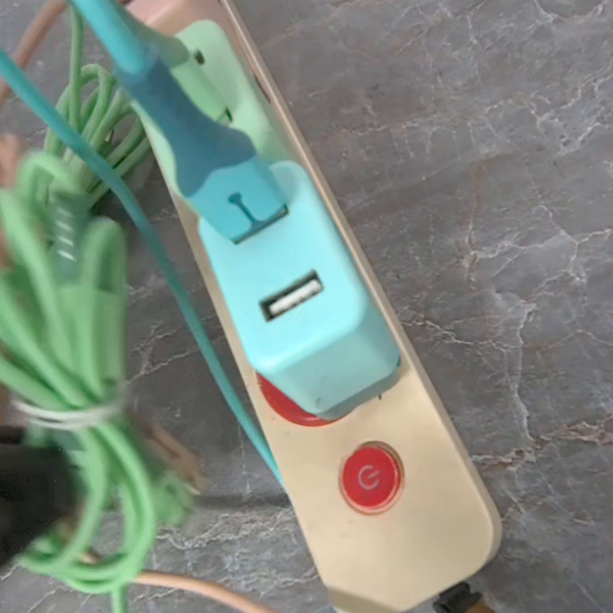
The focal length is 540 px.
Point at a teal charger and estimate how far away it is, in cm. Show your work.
Pixel: (308, 321)
Edges: (233, 327), (355, 264)
Size in the image = sqrt((355 - 233)**2 + (327 - 264)**2) = 137 px
Actual size ~ 2.4 cm
Depth = focal length * actual size / size in the image = 540 * 2.4 / 137 = 9.5 cm
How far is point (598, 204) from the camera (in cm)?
16.9
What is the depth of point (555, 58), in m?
0.18
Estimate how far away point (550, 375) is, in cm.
16.2
